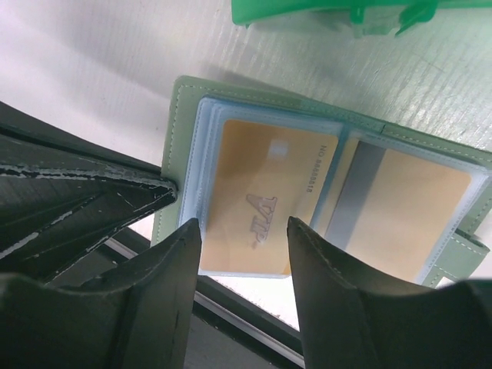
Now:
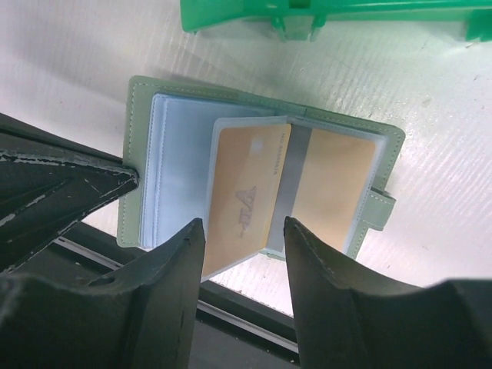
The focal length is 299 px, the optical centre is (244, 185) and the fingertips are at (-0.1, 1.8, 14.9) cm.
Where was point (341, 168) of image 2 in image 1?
[417, 200]
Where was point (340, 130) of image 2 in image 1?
[424, 154]
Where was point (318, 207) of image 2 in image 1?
[381, 243]
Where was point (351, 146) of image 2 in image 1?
[436, 176]
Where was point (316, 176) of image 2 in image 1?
[382, 206]
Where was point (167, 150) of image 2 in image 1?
[210, 163]
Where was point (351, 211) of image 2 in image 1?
[424, 254]
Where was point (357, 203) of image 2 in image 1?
[433, 245]
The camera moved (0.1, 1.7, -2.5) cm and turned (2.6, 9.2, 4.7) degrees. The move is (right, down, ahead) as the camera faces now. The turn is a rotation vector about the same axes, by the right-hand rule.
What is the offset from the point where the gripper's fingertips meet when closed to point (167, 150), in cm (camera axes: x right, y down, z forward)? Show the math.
Match in image 1: (210, 163)
Lens distortion: small
Without the rotation = (210, 163) rotated by (-2.6, -9.2, -4.7) degrees = (159, 181)
Shift in y = 181 - 150 = 31 px
Pixels from centre = 181 - 185 = -4 px
Depth = (focal length · move down - pixels from centre · move ahead) / shift = (299 · 1.7 - (-4) · (-2.5)) / 31 = (508.3 - 10) / 31 = 498.3 / 31 = 16.1 cm
Right of the camera = (x - centre x) · depth / focal length = (167 - 244) · 16.1 / 299 = -4.1 cm
Down from the camera = (y - centre y) · depth / focal length = (150 - 185) · 16.1 / 299 = -1.9 cm
From the fingertips = (right, down, depth) - fingertips = (-4.1, -1.9, 16.1) - (-0.1, 1.8, 14.9) = (-4.0, -3.7, 1.2) cm
If I closed now, would that point be between the fingertips? no
